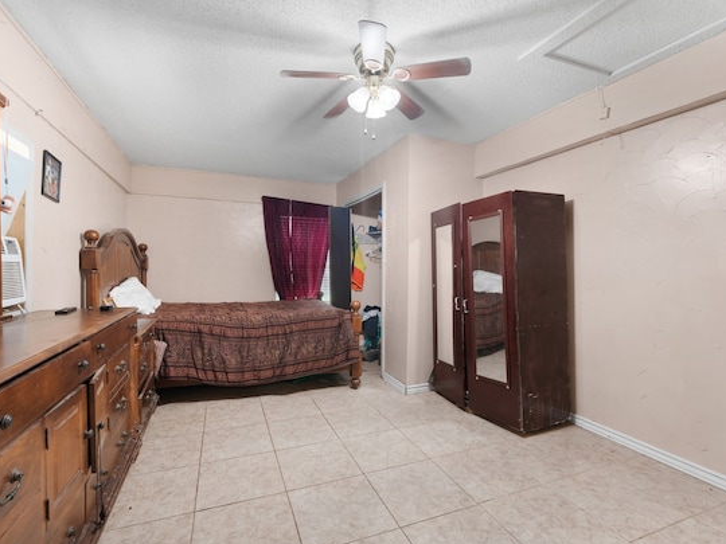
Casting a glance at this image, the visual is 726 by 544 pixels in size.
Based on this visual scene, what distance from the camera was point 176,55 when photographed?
6.67 ft

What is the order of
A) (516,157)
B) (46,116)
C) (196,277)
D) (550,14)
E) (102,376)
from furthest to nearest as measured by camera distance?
(196,277) → (516,157) → (46,116) → (550,14) → (102,376)

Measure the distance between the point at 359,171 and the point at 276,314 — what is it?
2125 mm

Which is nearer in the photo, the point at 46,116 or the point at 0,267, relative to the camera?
the point at 0,267

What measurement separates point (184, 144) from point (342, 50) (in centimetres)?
223

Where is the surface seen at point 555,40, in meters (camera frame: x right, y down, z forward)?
(1.08, -1.29, 1.95)

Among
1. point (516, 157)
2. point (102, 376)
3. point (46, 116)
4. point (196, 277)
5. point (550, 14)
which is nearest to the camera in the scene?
point (102, 376)

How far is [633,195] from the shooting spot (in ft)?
7.67

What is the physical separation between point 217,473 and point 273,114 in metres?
2.60

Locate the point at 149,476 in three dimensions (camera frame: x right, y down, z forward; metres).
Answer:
(-1.23, 1.18, 1.93)

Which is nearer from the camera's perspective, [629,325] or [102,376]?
[102,376]

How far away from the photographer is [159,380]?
2.89 m

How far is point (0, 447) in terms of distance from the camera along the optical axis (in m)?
0.78

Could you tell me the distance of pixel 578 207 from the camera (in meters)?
2.68

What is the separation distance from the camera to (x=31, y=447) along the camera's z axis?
920 mm

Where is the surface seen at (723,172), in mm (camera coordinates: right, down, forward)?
(2008, -552, 1943)

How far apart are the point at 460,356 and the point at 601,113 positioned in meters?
2.08

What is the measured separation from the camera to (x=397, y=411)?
114 inches

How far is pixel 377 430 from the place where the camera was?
8.37 ft

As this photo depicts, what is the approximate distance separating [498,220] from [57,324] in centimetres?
267

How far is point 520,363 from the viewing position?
96.6 inches

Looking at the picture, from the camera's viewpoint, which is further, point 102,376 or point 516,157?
point 516,157

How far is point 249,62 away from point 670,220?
9.12 ft
